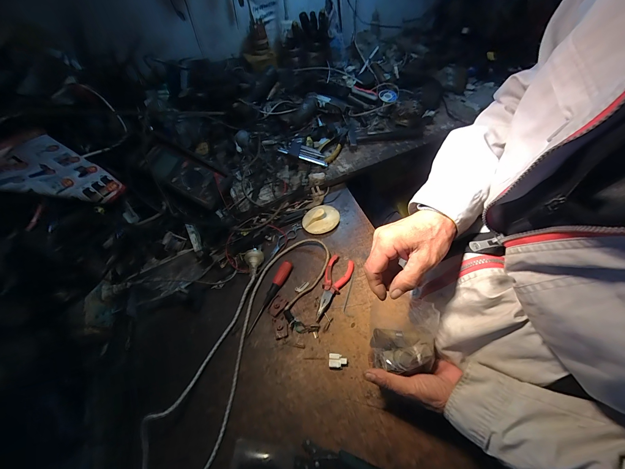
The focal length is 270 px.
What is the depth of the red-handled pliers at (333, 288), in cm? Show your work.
Edges: (338, 258), (315, 316)
Physical size across the view ≈ 12.5 cm
Size in pixels = √((338 - 315)² + (316 - 258)²) = 62 px
Depth = focal length · physical size / size in pixels = 270 · 12.5 / 62 = 54.4 cm
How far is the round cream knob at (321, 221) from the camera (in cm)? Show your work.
Edges: (302, 220), (339, 220)
Physical size across the view ≈ 8.7 cm
Size in pixels = 339 - 302 = 37 px
Depth = focal length · physical size / size in pixels = 270 · 8.7 / 37 = 63.5 cm
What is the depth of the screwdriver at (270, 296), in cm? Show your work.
Edges: (290, 261), (247, 335)
Physical size across the view ≈ 16.7 cm
Size in pixels = √((290 - 247)² + (335 - 261)²) = 86 px
Depth = focal length · physical size / size in pixels = 270 · 16.7 / 86 = 52.4 cm
